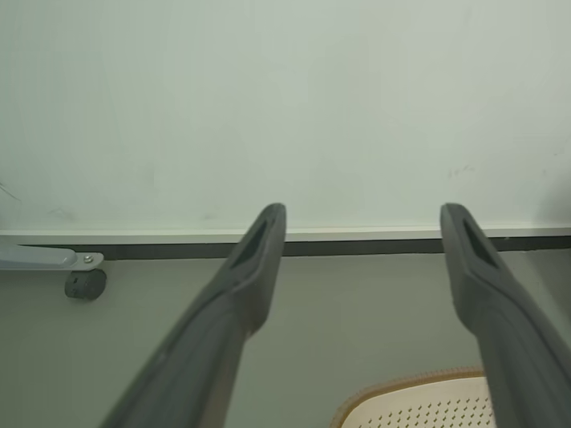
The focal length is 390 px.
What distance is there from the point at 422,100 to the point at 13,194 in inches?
29.03

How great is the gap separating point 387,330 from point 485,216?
1.052 ft

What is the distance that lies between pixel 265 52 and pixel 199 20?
0.102m

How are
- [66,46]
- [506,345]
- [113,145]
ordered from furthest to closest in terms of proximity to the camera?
[113,145]
[66,46]
[506,345]

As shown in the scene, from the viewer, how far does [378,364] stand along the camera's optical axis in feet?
2.032

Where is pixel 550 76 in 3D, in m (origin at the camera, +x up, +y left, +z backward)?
(0.240, -0.456, -0.588)

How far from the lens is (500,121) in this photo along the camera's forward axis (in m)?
0.639

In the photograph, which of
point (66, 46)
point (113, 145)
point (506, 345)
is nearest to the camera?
point (506, 345)

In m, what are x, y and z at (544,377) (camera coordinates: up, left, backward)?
(-0.029, -0.045, -0.061)

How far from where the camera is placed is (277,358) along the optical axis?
2.108ft

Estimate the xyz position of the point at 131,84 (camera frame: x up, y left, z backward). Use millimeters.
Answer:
(202, 236, -645)

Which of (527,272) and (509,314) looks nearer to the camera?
(509,314)

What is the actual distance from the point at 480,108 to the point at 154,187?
1.970 feet

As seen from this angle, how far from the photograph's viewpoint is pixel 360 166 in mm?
705

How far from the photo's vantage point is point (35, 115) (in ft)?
2.235

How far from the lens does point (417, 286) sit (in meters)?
0.742

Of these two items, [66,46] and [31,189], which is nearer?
[66,46]

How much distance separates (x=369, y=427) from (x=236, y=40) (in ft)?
1.859

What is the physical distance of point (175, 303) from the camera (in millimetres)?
740

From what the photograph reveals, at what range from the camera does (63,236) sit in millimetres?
793

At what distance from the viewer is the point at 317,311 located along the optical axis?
0.712 m

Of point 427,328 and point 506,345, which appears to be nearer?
point 506,345

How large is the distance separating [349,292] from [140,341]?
36.4 cm
